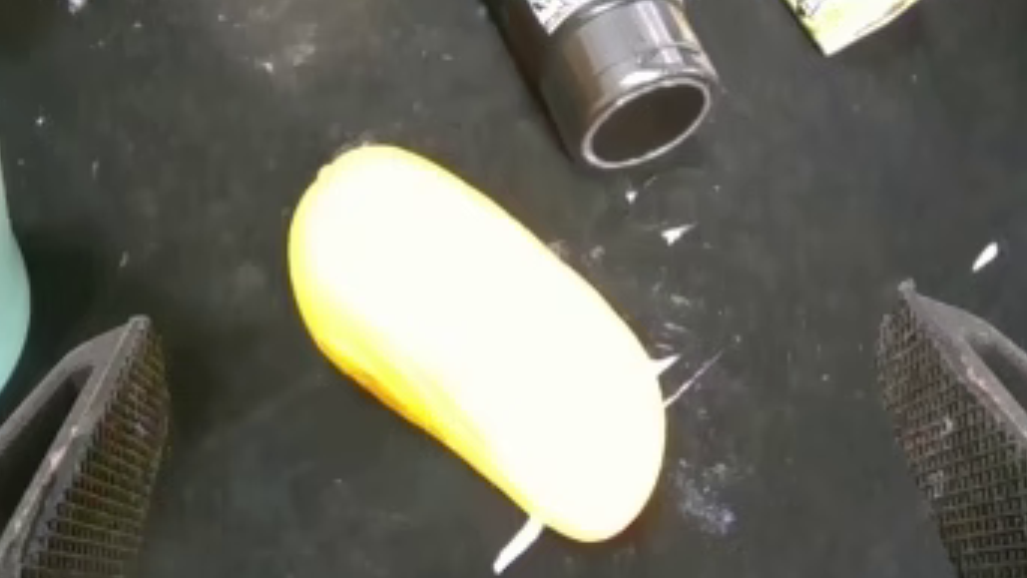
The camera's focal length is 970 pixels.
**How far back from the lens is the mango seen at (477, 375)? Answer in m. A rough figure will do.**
About 0.24 m.

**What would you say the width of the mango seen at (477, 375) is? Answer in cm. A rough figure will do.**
Maybe 5 cm.

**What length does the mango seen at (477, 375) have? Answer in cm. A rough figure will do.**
close to 12 cm

